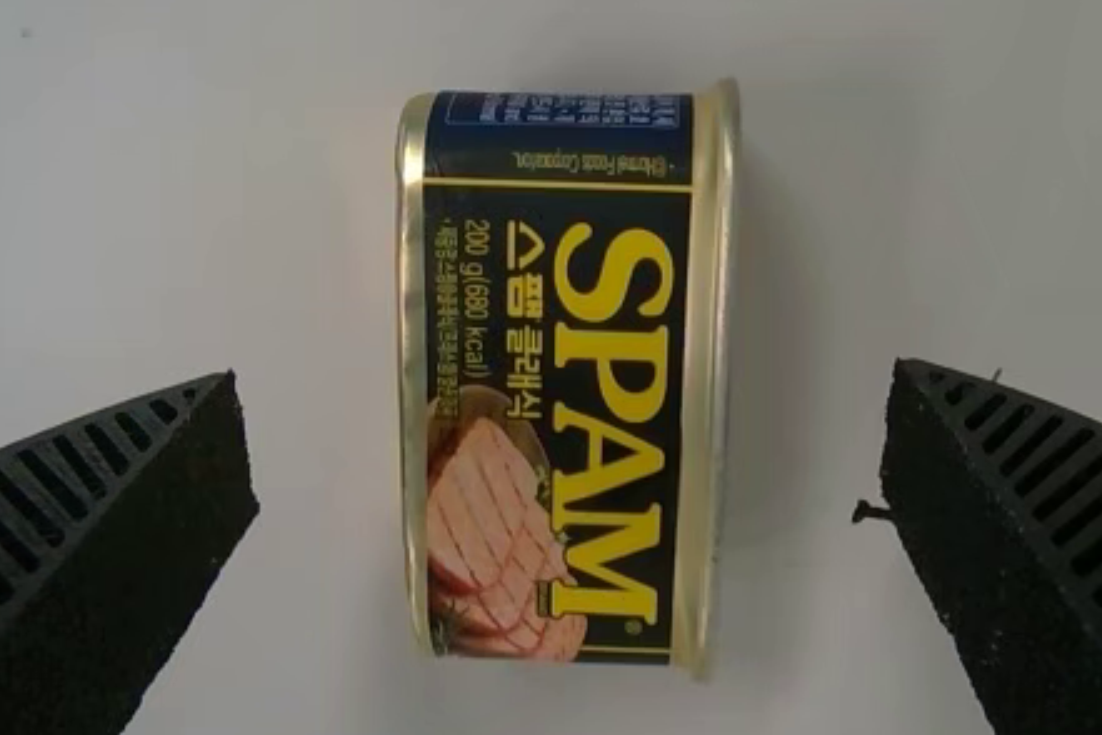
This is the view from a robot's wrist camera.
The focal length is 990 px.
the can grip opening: 0.051 metres
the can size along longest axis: 0.091 metres
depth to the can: 0.147 metres
